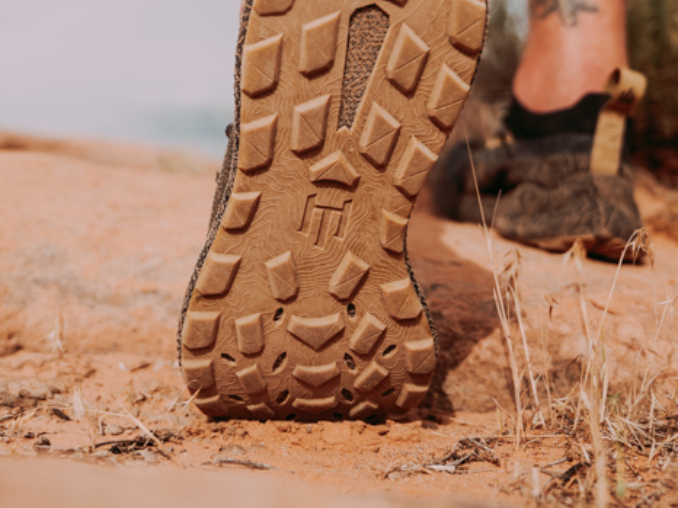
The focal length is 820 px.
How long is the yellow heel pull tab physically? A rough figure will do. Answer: 7 cm
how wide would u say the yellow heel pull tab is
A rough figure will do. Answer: 2 cm
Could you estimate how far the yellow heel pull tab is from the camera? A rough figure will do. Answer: 53 cm
